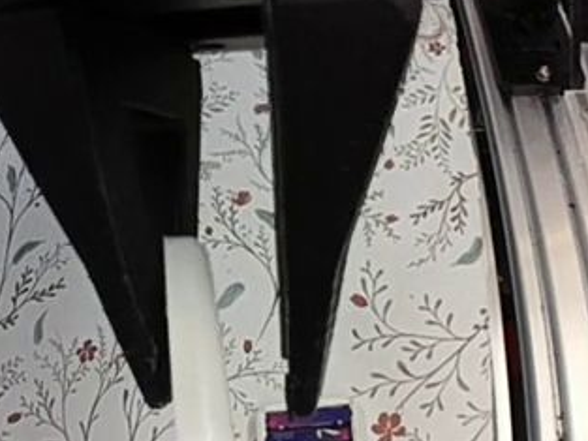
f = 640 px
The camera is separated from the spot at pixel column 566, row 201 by 16 in.
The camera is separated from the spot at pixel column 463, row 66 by 20 in.
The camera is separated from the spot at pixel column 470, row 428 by 13 in.
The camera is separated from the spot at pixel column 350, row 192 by 4 in.
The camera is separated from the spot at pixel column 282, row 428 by 13 in.
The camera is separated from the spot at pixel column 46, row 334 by 15 in.
